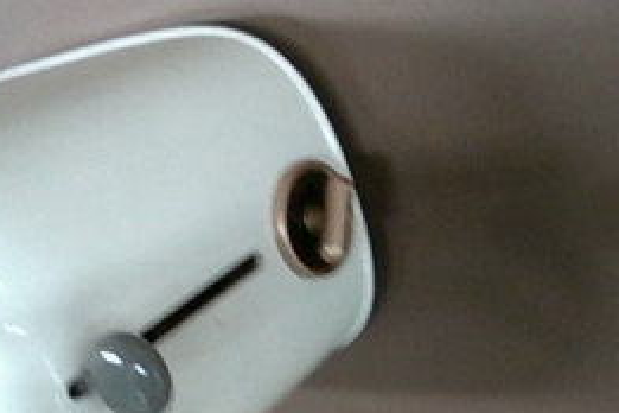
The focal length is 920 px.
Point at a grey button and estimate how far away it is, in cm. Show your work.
Position in the image: (129, 378)
Edge pixels: (96, 344), (165, 406)
Span in the image = √((165 − 96)² + (406 − 344)²) = 93 px
Real span ≈ 2.3 cm
Depth = focal length × real span / span in the image = 920 × 2.3 / 93 = 22.8 cm
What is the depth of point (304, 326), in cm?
30.6
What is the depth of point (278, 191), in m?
0.291
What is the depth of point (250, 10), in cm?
33.2
